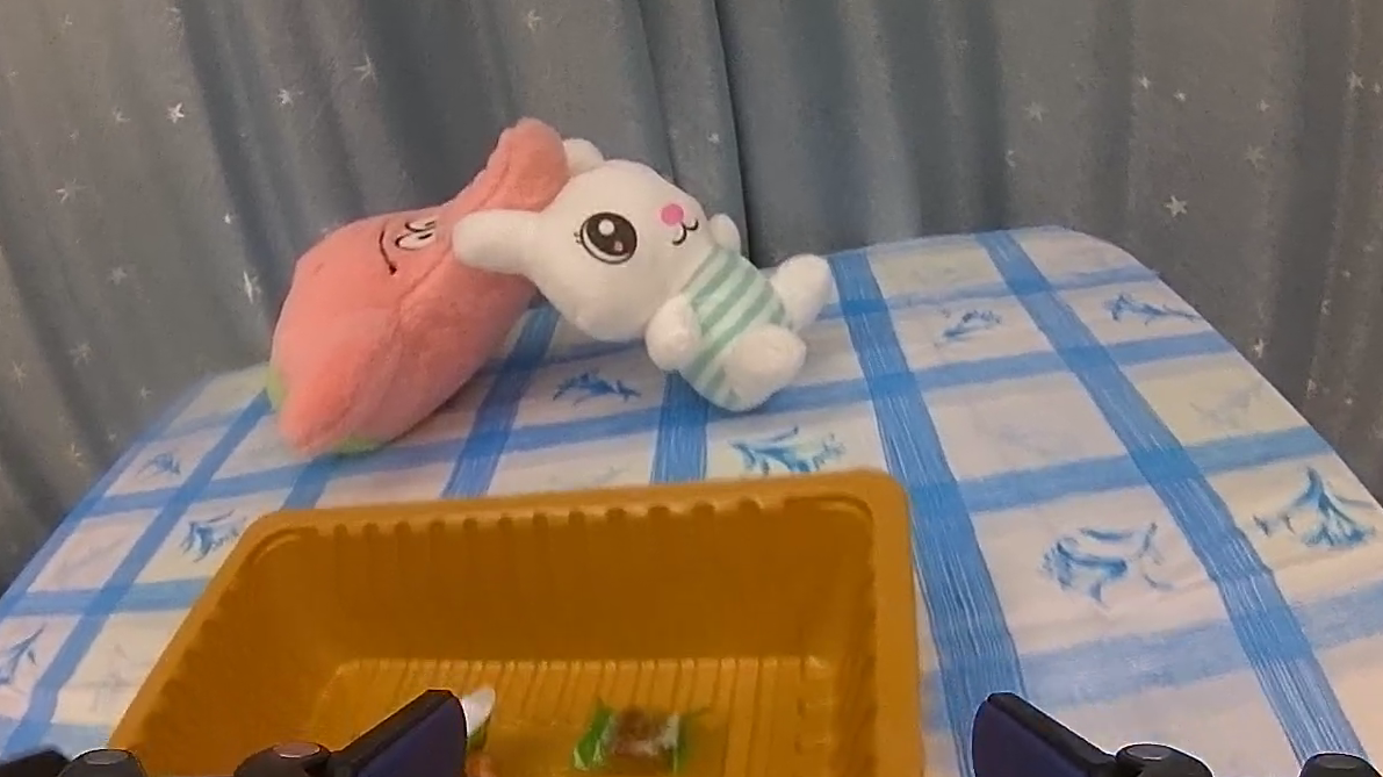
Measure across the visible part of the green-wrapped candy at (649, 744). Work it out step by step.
Actual size ≈ 3.9 cm
Opposite edges: (579, 735), (692, 751)
Size in the image = √((692 - 579)² + (751 - 735)²) = 114 px
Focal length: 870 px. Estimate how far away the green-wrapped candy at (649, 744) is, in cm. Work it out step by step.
Depth = focal length · actual size / size in the image = 870 · 3.9 / 114 = 29.8 cm
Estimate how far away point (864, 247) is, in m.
0.65
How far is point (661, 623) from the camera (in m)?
0.32
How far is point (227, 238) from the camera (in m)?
0.66
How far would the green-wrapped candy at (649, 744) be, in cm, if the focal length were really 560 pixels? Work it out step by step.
Depth = focal length · actual size / size in the image = 560 · 3.9 / 114 = 19.2 cm
